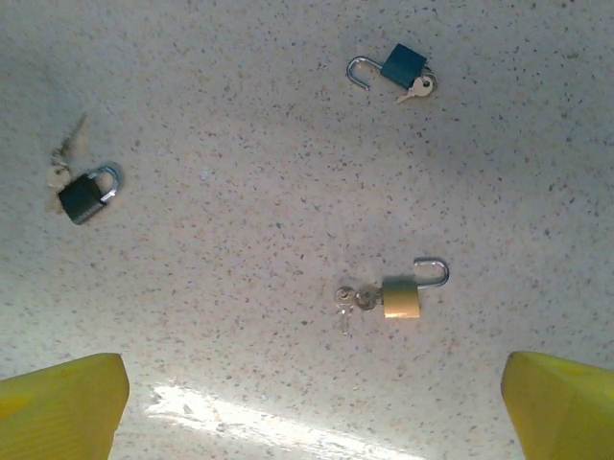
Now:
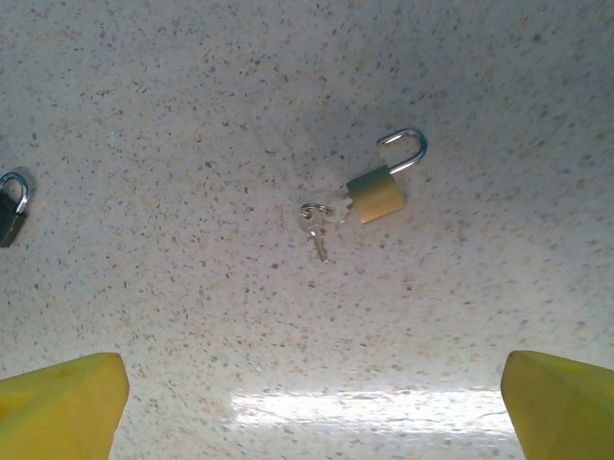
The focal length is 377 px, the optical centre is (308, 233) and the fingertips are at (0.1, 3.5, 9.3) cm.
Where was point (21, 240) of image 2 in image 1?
[93, 222]
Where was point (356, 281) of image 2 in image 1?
[363, 356]
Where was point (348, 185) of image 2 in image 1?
[382, 284]
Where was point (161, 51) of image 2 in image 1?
[271, 122]
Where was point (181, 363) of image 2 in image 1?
[200, 372]
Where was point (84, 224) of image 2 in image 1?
[155, 231]
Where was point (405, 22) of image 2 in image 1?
[462, 183]
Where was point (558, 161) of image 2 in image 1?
[533, 322]
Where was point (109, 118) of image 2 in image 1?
[209, 156]
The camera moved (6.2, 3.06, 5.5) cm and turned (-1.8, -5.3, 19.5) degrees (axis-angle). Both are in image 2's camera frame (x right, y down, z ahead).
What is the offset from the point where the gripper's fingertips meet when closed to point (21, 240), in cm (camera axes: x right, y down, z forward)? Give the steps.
Same point in image 1: (93, 222)
Lens distortion: small
Without the rotation = (93, 222) rotated by (1.8, 5.3, -19.5) degrees = (143, 274)
Parallax in x = 143 − 21 = 122 px
Pixels from centre = 143 − 308 = -165 px
Depth = (focal length × move right − pixels from centre × move ahead) / parallax = (377 × 6.2 − (-165) × 5.5) / 122 = (2337.4 − (-907.5)) / 122 = 3244.9 / 122 = 26.6 cm
Right of the camera ≈ -20.5 cm
Down from the camera ≈ 0.4 cm
From the fingertips = (right, down, depth) − fingertips = (-20.5, 0.4, 26.6) − (0.1, 3.5, 9.3) = (-20.6, -3.1, 17.3) cm
Between the fingers? no
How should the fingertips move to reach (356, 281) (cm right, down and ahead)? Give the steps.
Same point in image 1: (363, 356)
Lens distortion: small
Without the rotation = (363, 356) rotated by (1.8, 5.3, -19.5) degrees = (435, 314)
Parallax in x = 435 − 356 = 79 px
Pixels from centre = 435 − 308 = 127 px
Depth = (focal length × move right − pixels from centre × move ahead) / parallax = (377 × 6.2 − 127 × 5.5) / 79 = (2337.4 − 698.5) / 79 = 1638.9 / 79 = 20.7 cm
Right of the camera = (x − centre x) × depth / focal length = (356 − 308) × 20.7 / 377 = 2.6 cm
Down from the camera = (y − centre y) × depth / focal length = (281 − 233) × 20.7 / 377 = 2.6 cm
From the fingertips = (right, down, depth) − fingertips = (2.6, 2.6, 20.7) − (0.1, 3.5, 9.3) = (2.5, -0.9, 11.4) cm
Between the fingers? no
